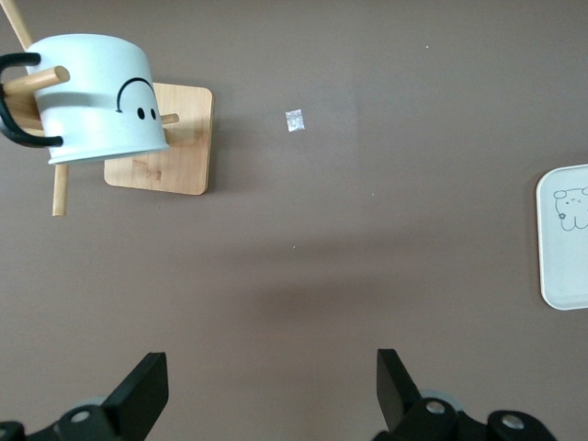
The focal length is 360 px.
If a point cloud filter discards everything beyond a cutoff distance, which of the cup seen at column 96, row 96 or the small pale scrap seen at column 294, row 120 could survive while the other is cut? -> the cup
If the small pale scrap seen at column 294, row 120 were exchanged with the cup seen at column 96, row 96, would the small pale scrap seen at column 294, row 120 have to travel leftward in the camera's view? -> yes
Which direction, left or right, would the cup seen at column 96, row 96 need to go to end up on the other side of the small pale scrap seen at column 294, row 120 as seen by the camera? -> right
